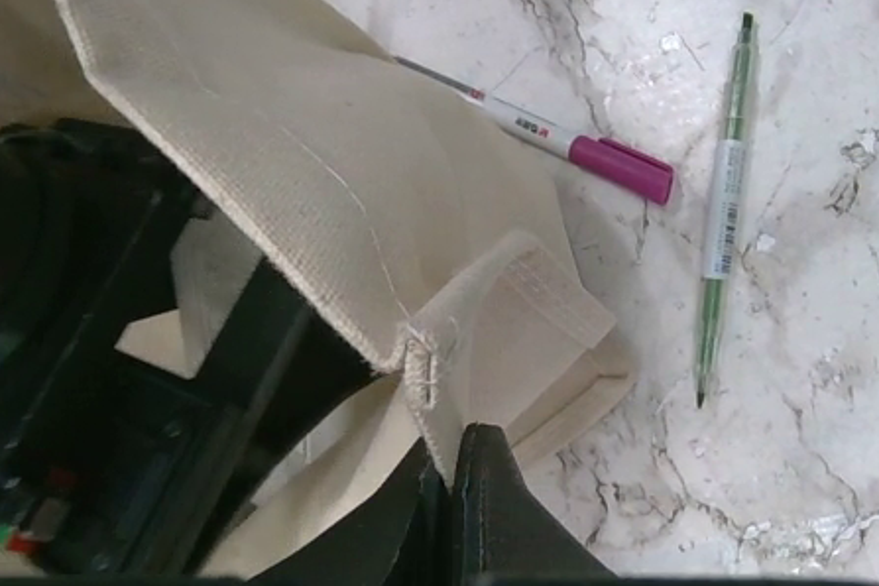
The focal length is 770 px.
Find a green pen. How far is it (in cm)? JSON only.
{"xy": [730, 156], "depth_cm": 26.9}
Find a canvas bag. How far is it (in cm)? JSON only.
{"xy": [109, 2], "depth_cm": 12.9}
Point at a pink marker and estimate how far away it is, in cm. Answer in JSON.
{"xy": [624, 166], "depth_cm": 28.3}
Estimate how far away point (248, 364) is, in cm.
17.1
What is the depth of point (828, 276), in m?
0.260
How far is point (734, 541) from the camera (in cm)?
27.5
